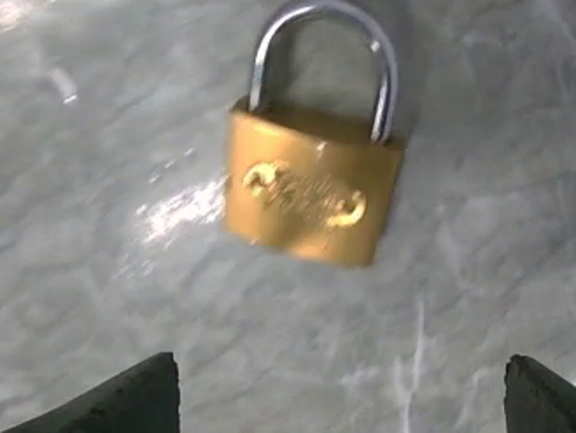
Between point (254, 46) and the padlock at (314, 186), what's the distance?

3.2 cm

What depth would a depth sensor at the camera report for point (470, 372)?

18.3 cm

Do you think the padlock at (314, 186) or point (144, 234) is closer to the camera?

the padlock at (314, 186)

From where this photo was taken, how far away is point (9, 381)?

23.2 cm

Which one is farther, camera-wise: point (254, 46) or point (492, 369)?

point (492, 369)

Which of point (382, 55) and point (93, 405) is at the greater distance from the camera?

point (382, 55)

